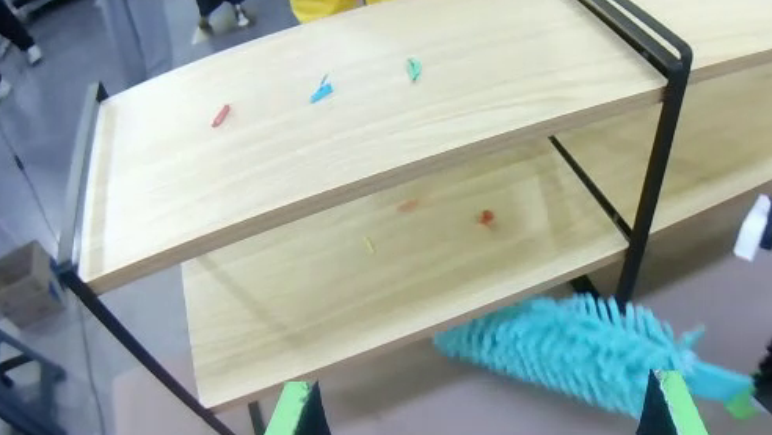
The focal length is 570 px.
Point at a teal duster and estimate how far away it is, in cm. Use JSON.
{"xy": [575, 347], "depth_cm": 48.4}
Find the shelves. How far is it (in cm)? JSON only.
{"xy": [441, 90], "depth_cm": 36.5}
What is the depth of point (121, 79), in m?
2.52
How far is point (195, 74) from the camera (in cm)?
40.2
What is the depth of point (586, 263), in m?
0.49
